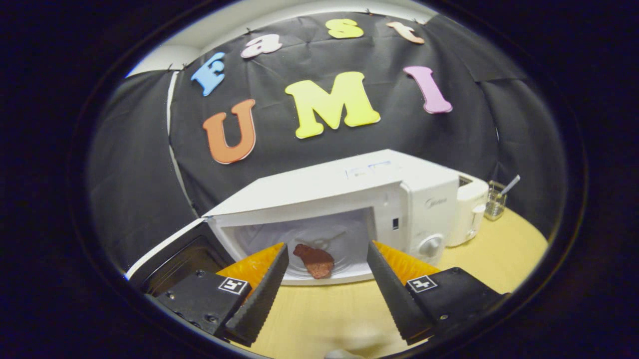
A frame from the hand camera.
### How far back from the lens is the microwave oven near column 349, row 199?
Options: 13cm | 9cm | 19cm | 6cm
19cm

### How far back from the lens is the surface at column 430, row 186?
Options: 2cm | 16cm | 4cm | 8cm
16cm

### How far back from the lens is the surface at column 191, row 184?
Options: 43cm | 121cm | 26cm | 72cm
72cm

### How far back from the lens is the surface at column 392, row 217?
Options: 9cm | 20cm | 2cm | 4cm
20cm

### How far back from the lens is the surface at column 334, row 68?
Options: 56cm | 28cm | 112cm | 14cm
56cm

### How far back from the lens is the surface at column 336, row 297?
Options: 25cm | 12cm | 6cm
25cm

### Could you work out the distance between the microwave oven near column 349, row 199 and the surface at column 430, row 186?
Options: 6cm | 2cm | 10cm | 4cm
10cm

### Camera-to-surface at column 200, row 192 range?
Options: 73cm | 300cm | 148cm
73cm

